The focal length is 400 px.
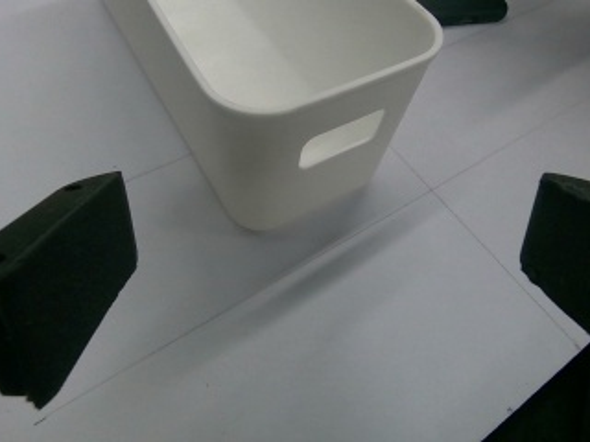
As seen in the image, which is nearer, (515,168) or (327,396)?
(327,396)

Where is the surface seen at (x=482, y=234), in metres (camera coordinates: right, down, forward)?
(0.103, 0.008, 0.219)

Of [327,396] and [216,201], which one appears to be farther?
[216,201]

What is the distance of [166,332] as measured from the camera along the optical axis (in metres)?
0.182

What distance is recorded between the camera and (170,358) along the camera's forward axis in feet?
0.578

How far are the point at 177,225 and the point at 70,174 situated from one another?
0.069 metres

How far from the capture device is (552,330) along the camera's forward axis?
0.634 feet

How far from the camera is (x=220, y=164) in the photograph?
0.565 ft

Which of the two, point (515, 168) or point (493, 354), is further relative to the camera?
point (515, 168)

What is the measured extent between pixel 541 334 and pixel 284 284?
128 millimetres

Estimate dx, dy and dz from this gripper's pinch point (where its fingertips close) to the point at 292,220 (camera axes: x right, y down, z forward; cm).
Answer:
(-0.8, 0.4, 10.7)

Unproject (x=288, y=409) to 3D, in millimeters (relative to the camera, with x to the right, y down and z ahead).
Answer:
(-3, 80, 169)

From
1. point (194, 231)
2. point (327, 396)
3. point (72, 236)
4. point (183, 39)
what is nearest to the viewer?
point (72, 236)

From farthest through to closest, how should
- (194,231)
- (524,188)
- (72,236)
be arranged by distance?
(524,188) → (194,231) → (72,236)

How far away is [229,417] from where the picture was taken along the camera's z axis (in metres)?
0.166

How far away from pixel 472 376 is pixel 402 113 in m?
0.123

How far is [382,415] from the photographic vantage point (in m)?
0.170

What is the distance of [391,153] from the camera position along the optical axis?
24.3 centimetres

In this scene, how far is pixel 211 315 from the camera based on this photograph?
187 mm

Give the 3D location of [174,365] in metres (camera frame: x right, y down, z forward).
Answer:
(-0.053, 0.063, 0.175)

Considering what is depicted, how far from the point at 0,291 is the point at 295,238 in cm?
16.0

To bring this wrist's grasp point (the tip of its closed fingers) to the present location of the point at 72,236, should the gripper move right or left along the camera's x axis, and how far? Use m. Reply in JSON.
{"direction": "left", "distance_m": 0.045}

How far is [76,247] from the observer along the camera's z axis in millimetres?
70

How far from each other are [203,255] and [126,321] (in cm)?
4.6

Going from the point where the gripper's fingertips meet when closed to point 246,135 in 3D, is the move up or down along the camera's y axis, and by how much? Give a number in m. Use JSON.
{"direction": "up", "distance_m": 0.024}

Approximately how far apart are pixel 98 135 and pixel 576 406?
0.282 m

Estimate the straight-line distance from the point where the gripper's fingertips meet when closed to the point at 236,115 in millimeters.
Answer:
43
